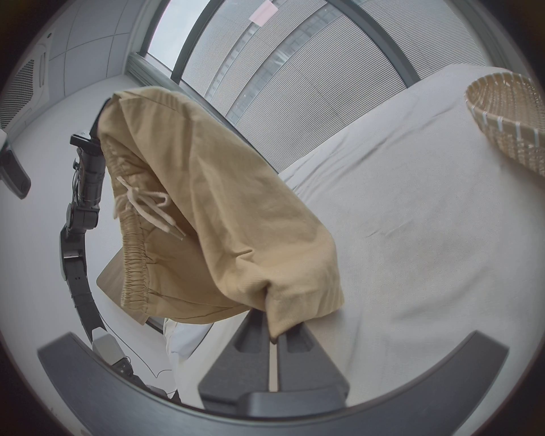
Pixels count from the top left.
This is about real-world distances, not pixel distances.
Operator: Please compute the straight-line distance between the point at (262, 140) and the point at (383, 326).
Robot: Roughly 60.2 inches in a straight line.
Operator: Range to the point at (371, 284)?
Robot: About 5.9 inches from the camera.
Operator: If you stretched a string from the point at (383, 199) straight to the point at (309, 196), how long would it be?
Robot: About 10.3 inches apart.
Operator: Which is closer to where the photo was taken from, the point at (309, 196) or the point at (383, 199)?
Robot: The point at (383, 199), I think.
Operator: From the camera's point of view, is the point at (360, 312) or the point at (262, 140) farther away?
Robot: The point at (262, 140) is deeper.
